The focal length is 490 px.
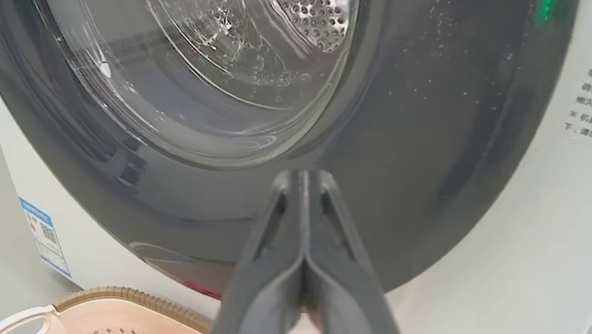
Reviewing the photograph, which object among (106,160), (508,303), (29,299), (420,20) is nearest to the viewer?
(420,20)

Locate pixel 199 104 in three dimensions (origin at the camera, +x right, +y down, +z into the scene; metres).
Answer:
(-0.076, -0.049, 0.377)

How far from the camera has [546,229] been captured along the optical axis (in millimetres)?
259

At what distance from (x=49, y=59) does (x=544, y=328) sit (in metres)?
0.393

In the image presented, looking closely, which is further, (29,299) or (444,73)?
(29,299)

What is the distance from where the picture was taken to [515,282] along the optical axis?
282 mm

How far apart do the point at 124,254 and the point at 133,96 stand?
7.68 inches

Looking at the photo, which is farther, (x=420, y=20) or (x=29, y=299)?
(x=29, y=299)

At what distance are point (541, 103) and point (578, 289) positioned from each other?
123 millimetres

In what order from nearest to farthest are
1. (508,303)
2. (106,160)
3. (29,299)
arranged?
1. (508,303)
2. (106,160)
3. (29,299)

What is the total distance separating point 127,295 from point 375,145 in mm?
322

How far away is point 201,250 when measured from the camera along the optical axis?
1.181 ft

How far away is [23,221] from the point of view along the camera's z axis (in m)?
0.770

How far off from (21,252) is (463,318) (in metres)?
0.657

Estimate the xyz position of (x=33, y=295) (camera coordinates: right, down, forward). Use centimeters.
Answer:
(-36.0, 17.5, 64.6)

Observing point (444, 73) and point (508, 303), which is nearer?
point (444, 73)

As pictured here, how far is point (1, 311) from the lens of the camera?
2.029ft

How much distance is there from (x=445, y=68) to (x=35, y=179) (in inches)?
19.24

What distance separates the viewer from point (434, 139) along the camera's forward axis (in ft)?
0.763

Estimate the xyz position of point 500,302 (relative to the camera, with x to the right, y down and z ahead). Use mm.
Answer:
(123, 82, 293)

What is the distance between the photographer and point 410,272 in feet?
0.879

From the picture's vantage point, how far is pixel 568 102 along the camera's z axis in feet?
0.743

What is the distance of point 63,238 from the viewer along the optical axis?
57.0 centimetres
